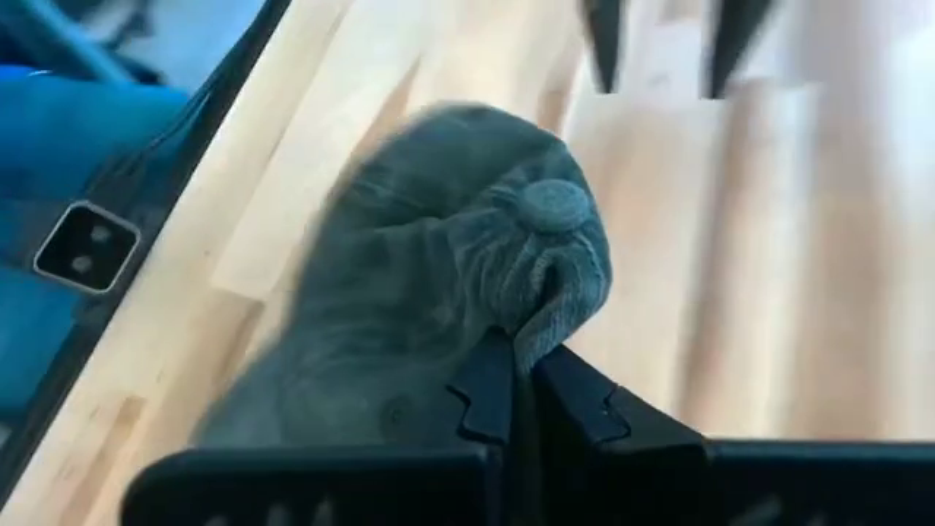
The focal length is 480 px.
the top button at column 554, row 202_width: 15 mm
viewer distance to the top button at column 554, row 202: 109 mm
